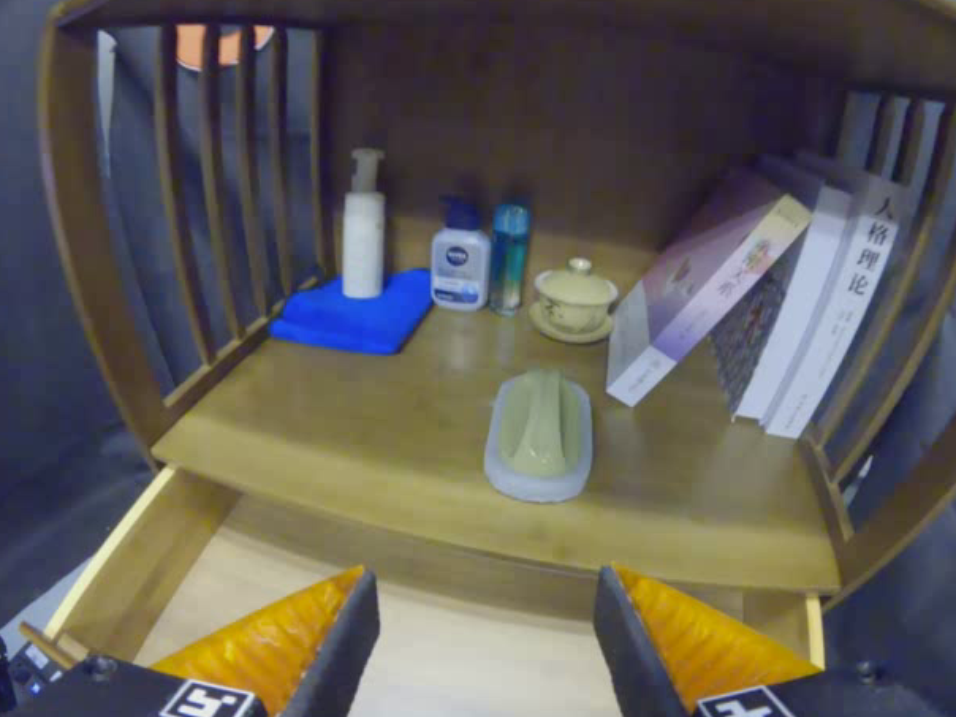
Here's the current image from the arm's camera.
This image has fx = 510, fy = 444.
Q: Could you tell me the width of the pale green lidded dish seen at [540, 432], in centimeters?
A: 7.3 cm
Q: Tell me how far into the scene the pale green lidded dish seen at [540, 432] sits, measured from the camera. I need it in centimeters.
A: 32.6 cm
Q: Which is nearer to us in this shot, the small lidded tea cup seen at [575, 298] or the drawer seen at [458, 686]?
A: The drawer
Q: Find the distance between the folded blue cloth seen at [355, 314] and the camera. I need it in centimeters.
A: 49.0 cm
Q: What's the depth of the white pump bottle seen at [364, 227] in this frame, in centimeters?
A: 50.5 cm
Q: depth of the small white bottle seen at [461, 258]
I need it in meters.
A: 0.512 m
